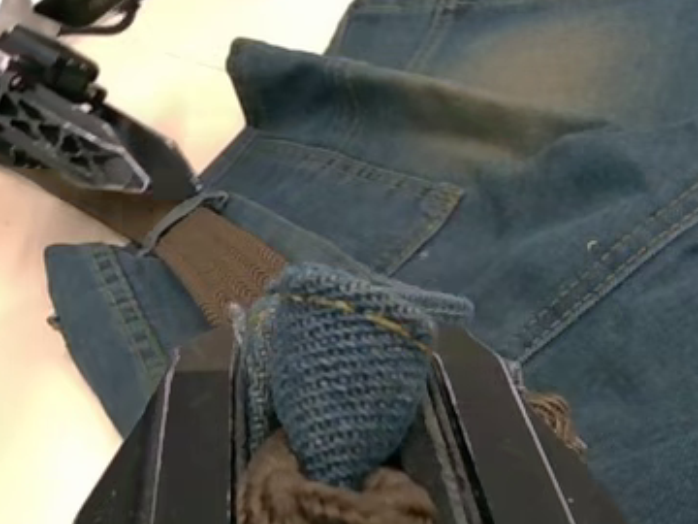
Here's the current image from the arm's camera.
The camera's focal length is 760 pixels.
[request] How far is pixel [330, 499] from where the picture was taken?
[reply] 6.0 centimetres
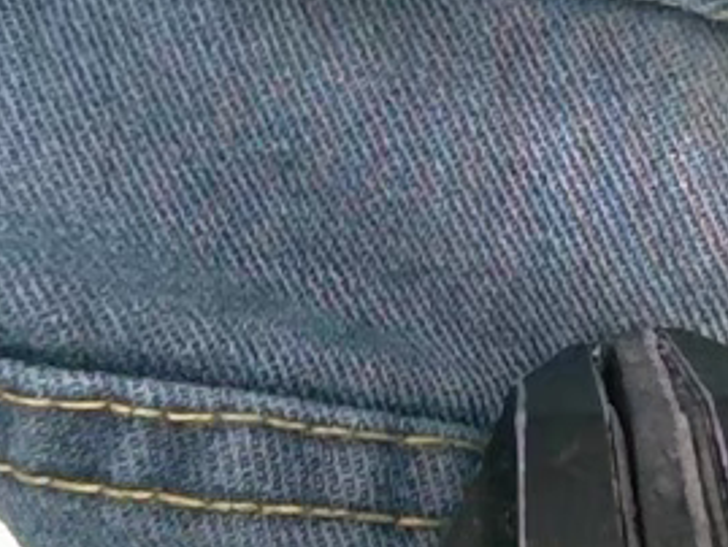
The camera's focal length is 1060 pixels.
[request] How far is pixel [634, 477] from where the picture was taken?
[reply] 7.0 centimetres
